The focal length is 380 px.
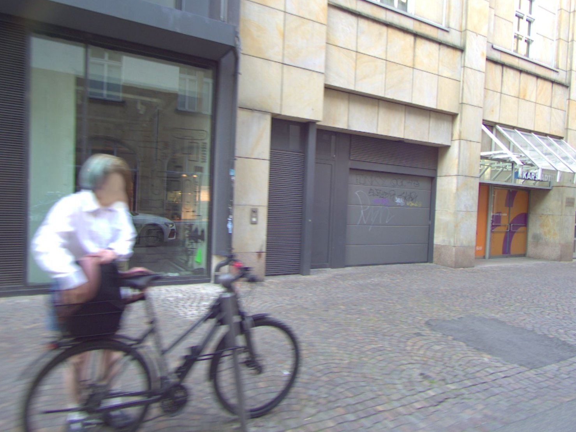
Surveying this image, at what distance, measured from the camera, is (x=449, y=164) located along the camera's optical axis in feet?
34.2

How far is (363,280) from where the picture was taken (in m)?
7.78

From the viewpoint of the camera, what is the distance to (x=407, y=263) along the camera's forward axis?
32.6 feet

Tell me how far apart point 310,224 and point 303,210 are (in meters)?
0.75

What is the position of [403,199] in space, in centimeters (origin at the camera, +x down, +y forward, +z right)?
(-43, 1042, 306)

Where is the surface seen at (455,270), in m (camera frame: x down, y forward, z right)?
(1.28, 9.70, 4.11)

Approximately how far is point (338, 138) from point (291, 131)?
4.85 feet

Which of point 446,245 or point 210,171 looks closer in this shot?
point 210,171

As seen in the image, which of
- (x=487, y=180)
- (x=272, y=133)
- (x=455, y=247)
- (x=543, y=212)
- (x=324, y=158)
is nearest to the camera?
(x=272, y=133)

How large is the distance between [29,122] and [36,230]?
184 inches

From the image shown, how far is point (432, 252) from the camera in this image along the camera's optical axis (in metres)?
10.8

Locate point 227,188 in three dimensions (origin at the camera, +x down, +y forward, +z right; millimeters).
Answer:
(-466, 6646, -1067)

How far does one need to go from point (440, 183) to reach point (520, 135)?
9.66 ft

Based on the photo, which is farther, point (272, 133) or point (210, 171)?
point (272, 133)

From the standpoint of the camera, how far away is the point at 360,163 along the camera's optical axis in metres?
9.46

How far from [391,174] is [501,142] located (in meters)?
4.07

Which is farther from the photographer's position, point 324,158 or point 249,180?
point 324,158

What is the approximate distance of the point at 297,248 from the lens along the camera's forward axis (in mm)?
8109

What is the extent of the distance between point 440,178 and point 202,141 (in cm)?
676

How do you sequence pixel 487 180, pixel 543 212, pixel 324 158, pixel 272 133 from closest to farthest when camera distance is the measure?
pixel 272 133
pixel 324 158
pixel 487 180
pixel 543 212

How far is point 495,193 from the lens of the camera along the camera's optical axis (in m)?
13.0

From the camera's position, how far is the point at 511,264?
436 inches

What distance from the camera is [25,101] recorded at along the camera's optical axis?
5545 mm
